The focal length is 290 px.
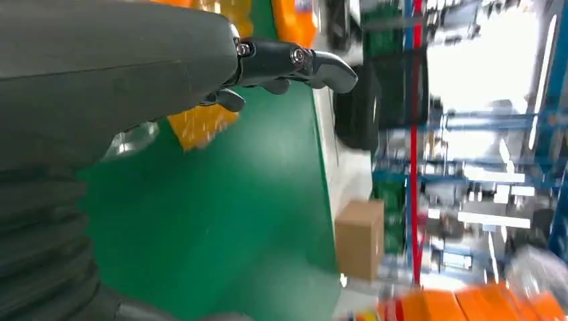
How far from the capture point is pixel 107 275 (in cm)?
28.5

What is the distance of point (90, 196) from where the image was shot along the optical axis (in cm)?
27.0

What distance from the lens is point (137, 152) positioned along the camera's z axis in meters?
0.312
